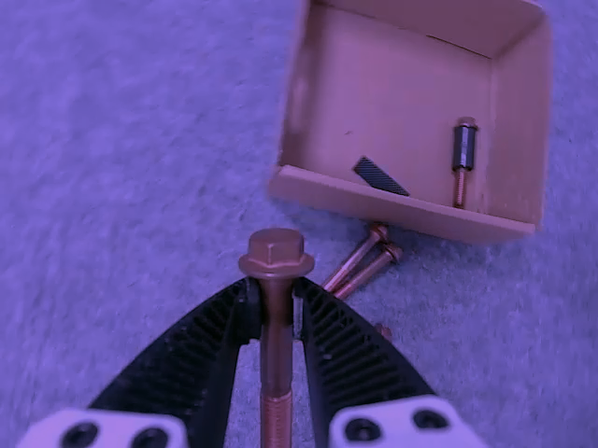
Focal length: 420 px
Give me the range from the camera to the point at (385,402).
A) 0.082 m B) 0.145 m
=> A)
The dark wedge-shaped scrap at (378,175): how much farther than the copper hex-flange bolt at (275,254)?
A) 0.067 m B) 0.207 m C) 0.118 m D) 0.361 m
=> B)
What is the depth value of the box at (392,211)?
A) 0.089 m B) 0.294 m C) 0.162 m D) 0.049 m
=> B)
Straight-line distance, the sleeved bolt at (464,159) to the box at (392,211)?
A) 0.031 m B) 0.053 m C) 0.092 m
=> C)
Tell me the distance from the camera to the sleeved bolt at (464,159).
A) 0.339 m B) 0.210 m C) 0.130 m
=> A)
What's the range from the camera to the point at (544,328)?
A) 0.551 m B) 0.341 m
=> B)
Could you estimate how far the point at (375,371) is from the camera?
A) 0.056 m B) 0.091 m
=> B)
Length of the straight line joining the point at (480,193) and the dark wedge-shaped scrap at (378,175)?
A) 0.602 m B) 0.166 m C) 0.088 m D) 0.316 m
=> C)
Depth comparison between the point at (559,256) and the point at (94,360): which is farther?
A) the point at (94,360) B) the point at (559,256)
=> B)
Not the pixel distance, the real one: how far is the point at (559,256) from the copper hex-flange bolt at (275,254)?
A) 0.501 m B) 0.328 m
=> B)
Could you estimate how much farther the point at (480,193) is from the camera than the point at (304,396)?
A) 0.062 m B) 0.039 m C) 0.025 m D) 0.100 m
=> A)
